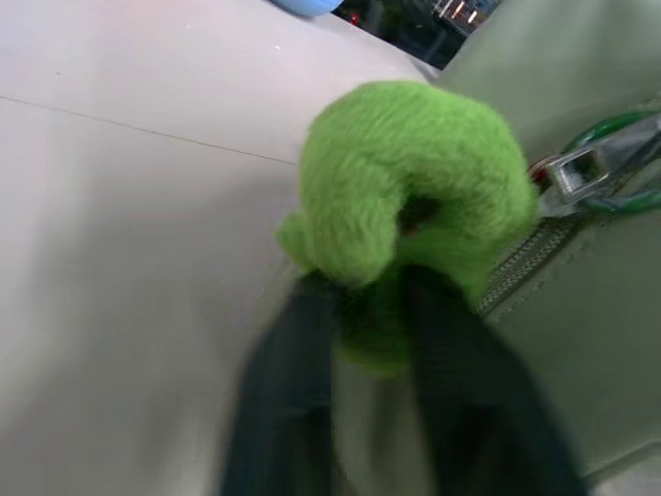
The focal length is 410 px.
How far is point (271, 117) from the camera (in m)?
0.285
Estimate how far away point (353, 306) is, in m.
0.095
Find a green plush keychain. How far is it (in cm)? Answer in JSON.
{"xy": [414, 178], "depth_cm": 7.5}
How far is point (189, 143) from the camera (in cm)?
21.8
